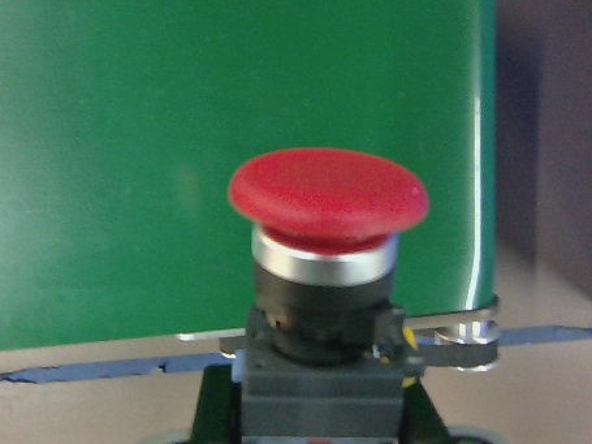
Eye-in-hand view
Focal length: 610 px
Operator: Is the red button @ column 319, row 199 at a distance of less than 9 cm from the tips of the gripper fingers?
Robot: Yes.
